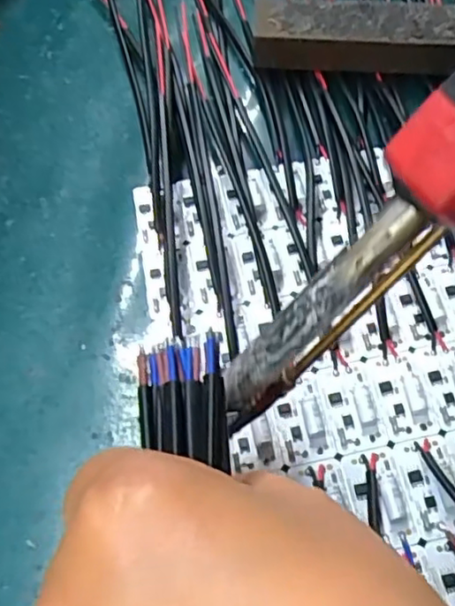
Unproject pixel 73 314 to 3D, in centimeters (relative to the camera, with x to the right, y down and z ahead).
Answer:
(-6.2, 0.5, 26.1)

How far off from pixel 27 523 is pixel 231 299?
0.367 feet

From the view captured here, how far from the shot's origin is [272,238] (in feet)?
0.892

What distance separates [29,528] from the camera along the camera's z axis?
219 millimetres

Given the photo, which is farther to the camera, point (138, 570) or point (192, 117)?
point (192, 117)

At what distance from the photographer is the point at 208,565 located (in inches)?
4.53

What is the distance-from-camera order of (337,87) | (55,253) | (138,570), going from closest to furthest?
(138,570)
(55,253)
(337,87)

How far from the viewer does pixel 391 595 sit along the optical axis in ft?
0.376

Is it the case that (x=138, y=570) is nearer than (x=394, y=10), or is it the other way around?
(x=138, y=570)

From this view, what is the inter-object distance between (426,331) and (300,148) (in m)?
0.108

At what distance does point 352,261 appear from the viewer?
0.168 metres

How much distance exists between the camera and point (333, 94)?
30.7 centimetres

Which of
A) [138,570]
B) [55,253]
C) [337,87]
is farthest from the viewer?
[337,87]

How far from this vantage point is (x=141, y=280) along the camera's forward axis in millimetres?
266

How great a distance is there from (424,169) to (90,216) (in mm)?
176

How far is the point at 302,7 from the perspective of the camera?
30.5cm

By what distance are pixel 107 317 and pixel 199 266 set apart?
4.3 centimetres

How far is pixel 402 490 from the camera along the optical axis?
0.213 meters

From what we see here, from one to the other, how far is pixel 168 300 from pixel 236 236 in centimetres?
4.3

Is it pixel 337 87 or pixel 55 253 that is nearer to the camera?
pixel 55 253

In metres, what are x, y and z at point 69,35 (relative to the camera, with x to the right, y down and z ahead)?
(-0.085, -0.145, 0.352)

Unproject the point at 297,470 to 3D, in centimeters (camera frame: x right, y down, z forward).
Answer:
(2.6, 6.0, 22.1)

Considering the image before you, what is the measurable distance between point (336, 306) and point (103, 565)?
91 millimetres
